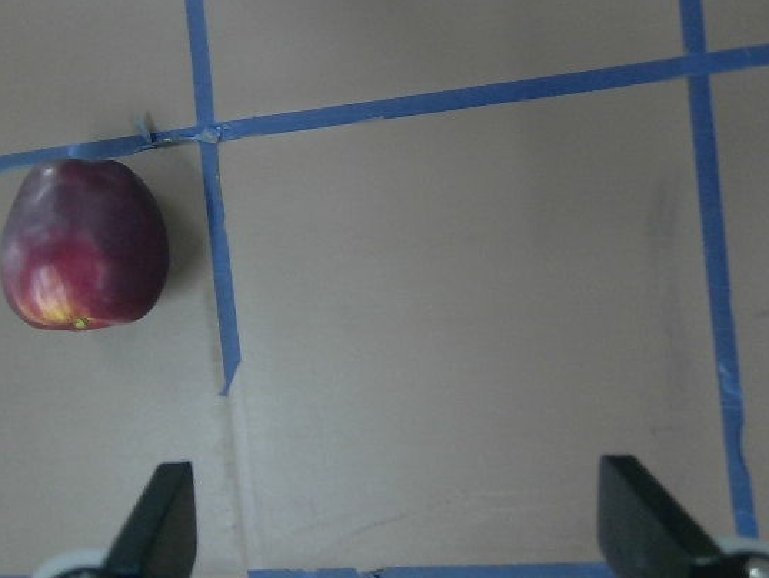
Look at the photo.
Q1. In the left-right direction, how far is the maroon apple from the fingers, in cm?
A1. To be in line with the maroon apple, the fingertips should slide 12.9 cm left.

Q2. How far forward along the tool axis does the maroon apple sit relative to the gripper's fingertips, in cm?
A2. The forward offset of the maroon apple from the gripper's fingertips along the gripper's pointing direction is 14.5 cm.

